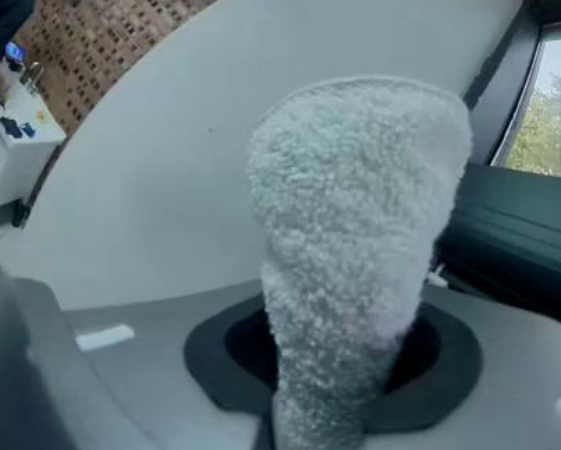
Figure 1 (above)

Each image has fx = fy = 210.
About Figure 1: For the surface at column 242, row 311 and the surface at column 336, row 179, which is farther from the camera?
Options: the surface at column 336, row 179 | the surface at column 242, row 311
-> the surface at column 242, row 311
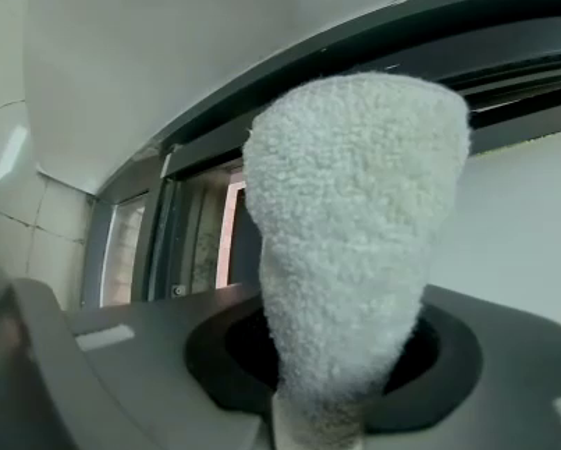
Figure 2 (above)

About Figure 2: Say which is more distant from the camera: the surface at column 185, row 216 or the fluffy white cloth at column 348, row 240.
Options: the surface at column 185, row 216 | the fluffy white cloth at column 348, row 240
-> the surface at column 185, row 216
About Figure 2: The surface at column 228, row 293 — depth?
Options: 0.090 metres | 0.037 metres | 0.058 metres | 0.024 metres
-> 0.090 metres
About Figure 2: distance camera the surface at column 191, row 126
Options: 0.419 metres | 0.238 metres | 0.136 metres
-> 0.238 metres
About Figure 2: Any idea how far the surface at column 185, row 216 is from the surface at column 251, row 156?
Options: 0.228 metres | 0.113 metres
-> 0.228 metres
